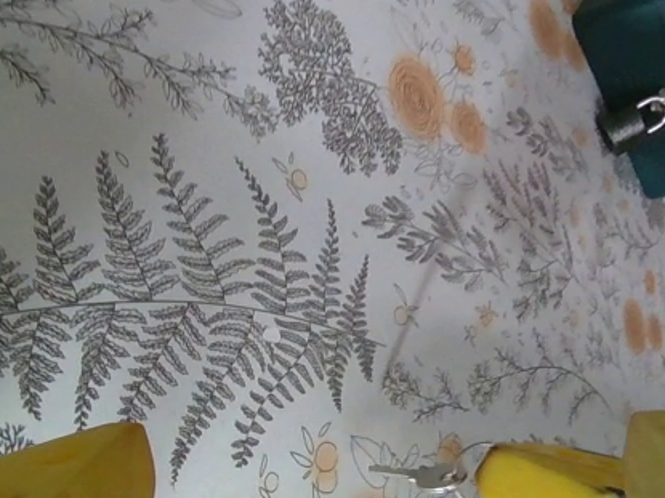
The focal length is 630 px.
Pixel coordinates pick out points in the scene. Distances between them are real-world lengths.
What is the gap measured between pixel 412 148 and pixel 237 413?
0.473 ft

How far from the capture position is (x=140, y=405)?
180 millimetres

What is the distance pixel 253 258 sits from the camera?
0.214 meters

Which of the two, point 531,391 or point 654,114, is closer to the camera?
point 531,391

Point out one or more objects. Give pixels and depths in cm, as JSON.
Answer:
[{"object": "key", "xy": [419, 474], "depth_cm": 25.6}]

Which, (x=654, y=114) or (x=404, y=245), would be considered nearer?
(x=404, y=245)

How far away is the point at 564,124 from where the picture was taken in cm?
40.5

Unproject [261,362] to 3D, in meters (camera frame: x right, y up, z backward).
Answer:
(-0.023, -0.037, -0.210)

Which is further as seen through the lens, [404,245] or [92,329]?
[404,245]

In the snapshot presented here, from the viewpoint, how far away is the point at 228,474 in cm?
19.6

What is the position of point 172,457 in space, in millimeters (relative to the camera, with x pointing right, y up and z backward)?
(-46, -59, -184)

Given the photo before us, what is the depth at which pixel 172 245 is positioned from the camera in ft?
0.636

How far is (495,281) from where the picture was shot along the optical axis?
317 millimetres

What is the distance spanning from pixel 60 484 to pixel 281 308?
14.4 centimetres

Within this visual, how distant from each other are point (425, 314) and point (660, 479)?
0.192 metres

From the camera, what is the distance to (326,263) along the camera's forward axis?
23.7 cm

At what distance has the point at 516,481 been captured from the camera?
183 millimetres

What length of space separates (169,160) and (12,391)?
0.078 m
